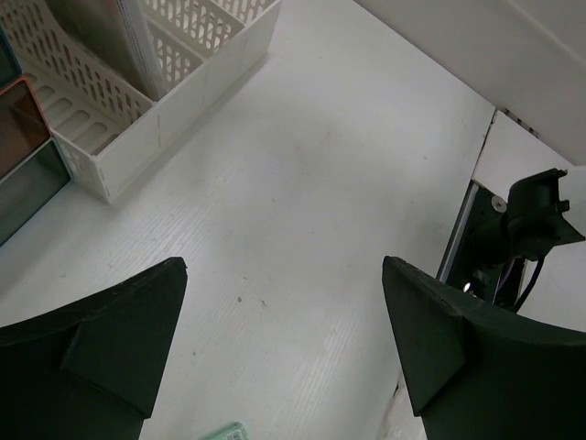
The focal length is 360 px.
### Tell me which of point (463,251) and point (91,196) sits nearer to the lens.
Closer: point (91,196)

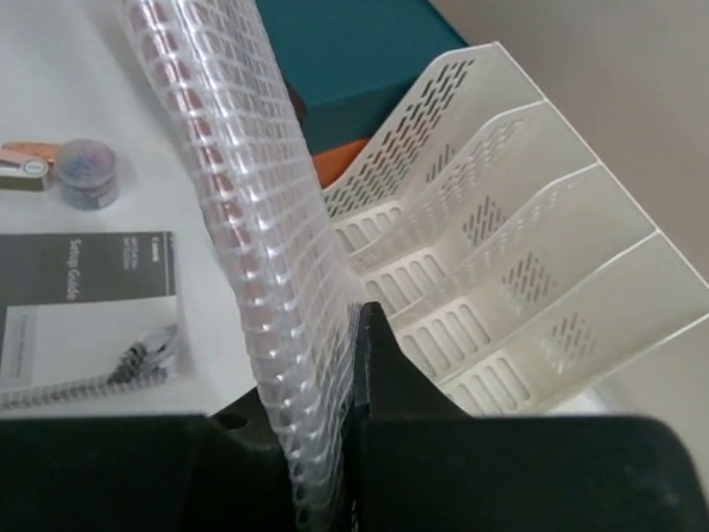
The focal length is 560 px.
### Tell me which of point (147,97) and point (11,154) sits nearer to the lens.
Closer: point (11,154)

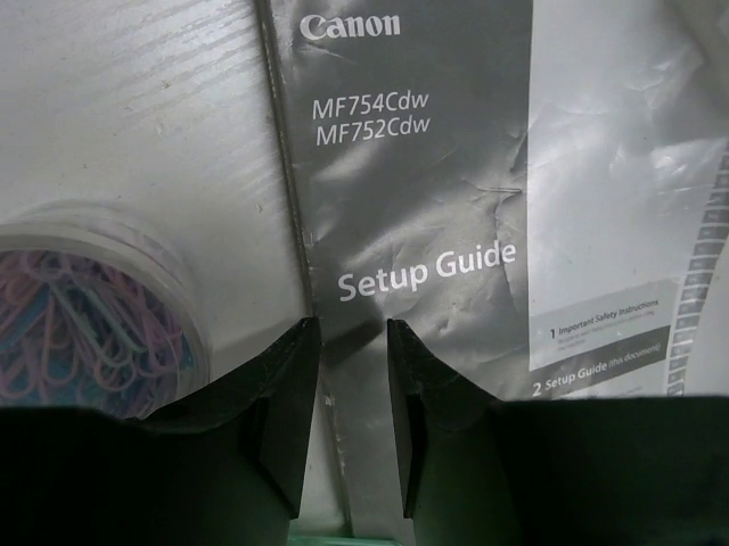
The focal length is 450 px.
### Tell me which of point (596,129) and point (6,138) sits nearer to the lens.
Closer: point (6,138)

